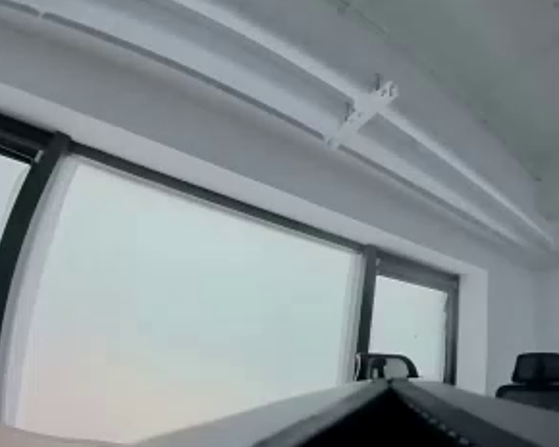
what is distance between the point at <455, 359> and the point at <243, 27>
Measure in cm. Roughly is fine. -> 218
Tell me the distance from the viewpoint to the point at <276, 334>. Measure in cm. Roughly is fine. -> 140
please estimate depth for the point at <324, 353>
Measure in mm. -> 1458
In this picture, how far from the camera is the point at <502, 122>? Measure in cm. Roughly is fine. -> 208
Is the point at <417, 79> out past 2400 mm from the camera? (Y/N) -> N
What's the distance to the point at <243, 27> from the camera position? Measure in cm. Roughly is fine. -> 79
